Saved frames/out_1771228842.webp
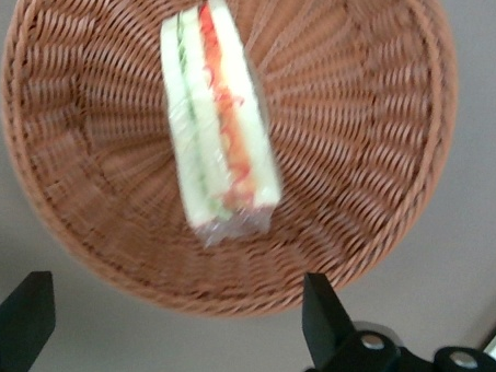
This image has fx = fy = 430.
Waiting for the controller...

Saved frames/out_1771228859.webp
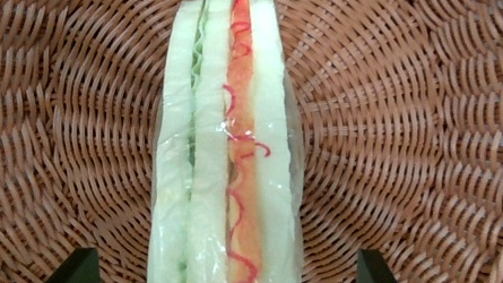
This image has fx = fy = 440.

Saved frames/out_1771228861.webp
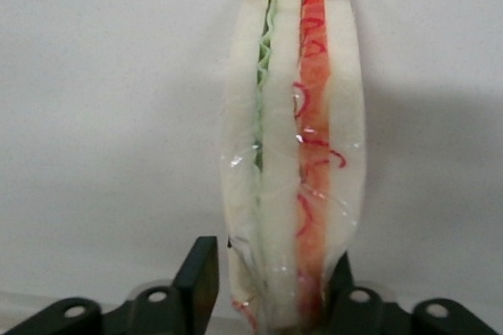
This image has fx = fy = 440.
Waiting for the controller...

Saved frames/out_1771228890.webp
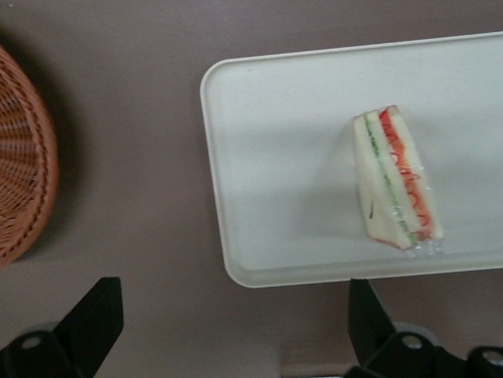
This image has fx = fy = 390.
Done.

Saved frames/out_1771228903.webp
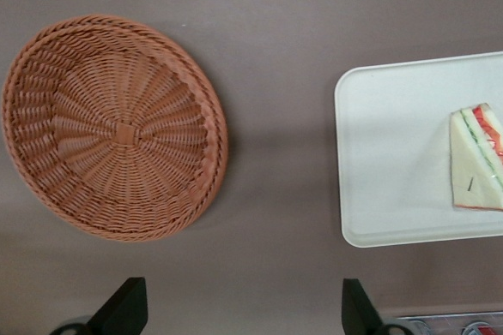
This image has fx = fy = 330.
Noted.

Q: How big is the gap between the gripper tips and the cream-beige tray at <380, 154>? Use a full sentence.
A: Measured at the fingertips, my distance to the cream-beige tray at <380, 154> is 363 mm.
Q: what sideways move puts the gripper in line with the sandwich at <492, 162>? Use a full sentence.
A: The TCP must translate sideways to align with the sandwich at <492, 162>, by 284 mm right.
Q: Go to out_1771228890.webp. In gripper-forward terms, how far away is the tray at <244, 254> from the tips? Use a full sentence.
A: The approach-axis offset between the TCP and the tray at <244, 254> is 284 mm.
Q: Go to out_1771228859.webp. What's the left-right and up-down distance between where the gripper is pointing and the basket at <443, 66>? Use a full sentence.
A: The sideways and vertical offset from the gripper's axis to the basket at <443, 66> is 107 mm right and 66 mm up.
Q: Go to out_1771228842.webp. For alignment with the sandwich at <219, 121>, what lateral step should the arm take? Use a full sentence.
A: The left/right displacement of the sandwich at <219, 121> relative to the tool tip is 16 mm right.
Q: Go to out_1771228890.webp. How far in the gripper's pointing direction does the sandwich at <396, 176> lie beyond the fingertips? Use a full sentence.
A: The remaining forward travel before the fingers are even with the sandwich at <396, 176> is 204 mm.
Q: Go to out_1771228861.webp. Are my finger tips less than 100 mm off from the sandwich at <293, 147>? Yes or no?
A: Yes
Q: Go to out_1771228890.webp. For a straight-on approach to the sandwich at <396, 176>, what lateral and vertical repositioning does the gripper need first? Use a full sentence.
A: Pointing the fingers straight at the sandwich at <396, 176> calls for a shift of 136 mm right and 2 mm up.
